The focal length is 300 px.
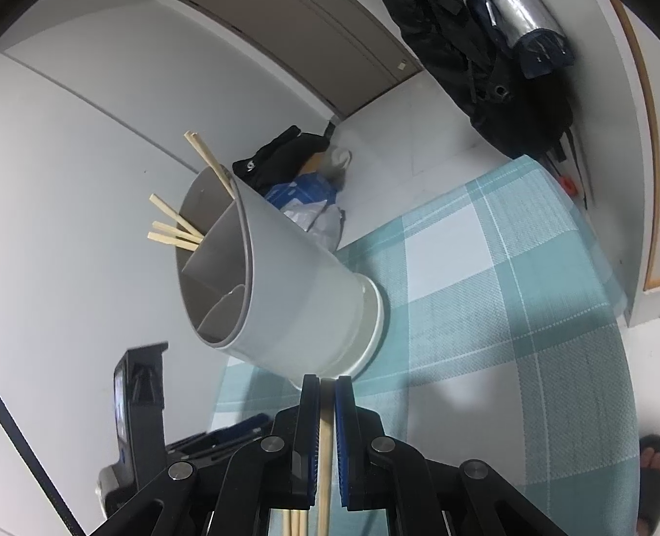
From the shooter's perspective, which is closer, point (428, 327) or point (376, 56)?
point (428, 327)

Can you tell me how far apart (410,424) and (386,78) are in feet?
8.389

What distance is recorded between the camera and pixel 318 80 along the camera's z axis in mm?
2184

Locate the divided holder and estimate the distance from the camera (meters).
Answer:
(301, 285), 0.189 meters

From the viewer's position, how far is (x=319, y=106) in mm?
2345

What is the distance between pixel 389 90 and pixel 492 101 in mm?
2276

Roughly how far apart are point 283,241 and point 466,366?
0.456ft

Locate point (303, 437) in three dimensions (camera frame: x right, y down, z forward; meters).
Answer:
(-0.008, 0.048, 0.076)

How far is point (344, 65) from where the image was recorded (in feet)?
6.670

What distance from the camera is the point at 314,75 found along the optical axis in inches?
84.41

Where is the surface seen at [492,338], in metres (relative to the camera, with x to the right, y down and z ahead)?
(0.100, 0.040, 0.161)

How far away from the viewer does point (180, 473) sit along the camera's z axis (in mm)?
56

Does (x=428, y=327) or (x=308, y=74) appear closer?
(x=428, y=327)

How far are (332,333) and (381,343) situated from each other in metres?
0.047

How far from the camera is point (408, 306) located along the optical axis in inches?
8.99

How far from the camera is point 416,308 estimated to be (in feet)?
0.729

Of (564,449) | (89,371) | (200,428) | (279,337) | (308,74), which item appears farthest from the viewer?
(308,74)

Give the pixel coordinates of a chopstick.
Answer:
[323,480]

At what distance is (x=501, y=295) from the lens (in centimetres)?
17.1

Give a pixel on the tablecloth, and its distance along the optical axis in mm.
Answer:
(490, 310), 172 mm
